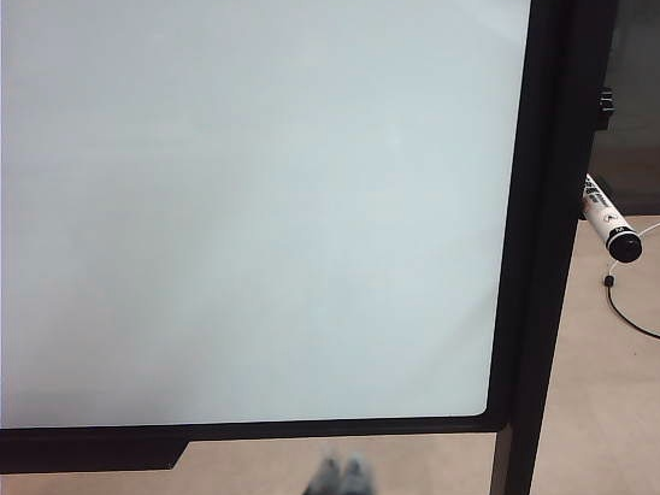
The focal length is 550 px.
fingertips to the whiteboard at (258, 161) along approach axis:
8.5 in
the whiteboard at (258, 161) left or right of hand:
left
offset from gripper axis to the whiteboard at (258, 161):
left: 2.7 in, then down: 1.1 in
